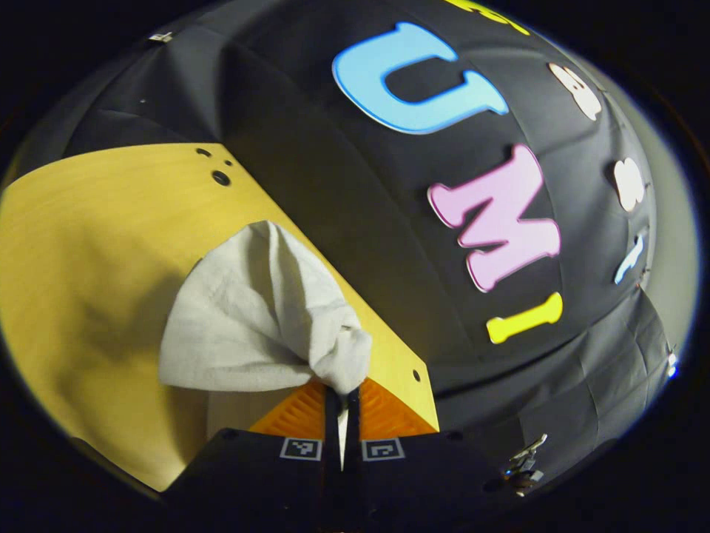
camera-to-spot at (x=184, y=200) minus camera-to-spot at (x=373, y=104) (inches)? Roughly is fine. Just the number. -2
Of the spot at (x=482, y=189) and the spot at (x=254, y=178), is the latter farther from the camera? yes
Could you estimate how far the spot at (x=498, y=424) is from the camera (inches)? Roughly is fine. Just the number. 25
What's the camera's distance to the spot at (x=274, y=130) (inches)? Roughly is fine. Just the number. 18
